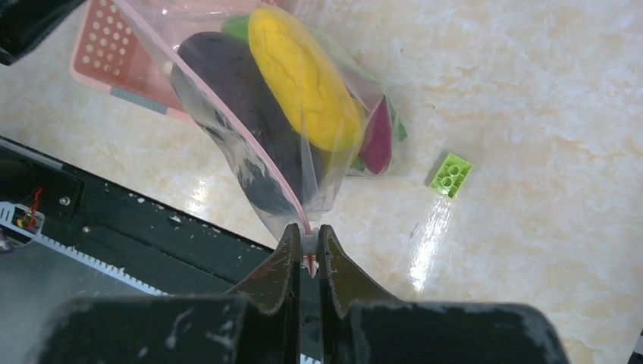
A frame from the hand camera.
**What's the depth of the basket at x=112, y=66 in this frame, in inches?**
~16.3 inches

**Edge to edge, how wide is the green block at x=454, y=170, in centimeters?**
~3.2 centimeters

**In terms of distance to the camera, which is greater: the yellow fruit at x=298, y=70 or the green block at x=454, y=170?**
The green block

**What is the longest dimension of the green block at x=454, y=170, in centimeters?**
~4.9 centimeters

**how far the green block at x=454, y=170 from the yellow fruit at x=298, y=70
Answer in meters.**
~0.258 meters

